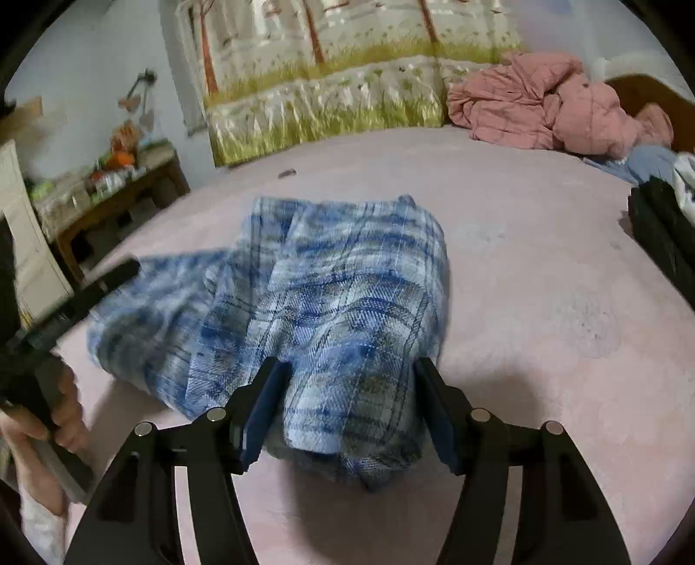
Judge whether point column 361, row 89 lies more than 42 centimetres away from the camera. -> Yes.
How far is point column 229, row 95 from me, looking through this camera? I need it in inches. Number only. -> 36.0
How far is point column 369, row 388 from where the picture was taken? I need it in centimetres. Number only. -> 9.1
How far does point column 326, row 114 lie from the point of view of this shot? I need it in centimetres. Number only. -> 101.7
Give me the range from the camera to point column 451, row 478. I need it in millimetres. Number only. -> 106
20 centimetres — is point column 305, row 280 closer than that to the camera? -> Yes.
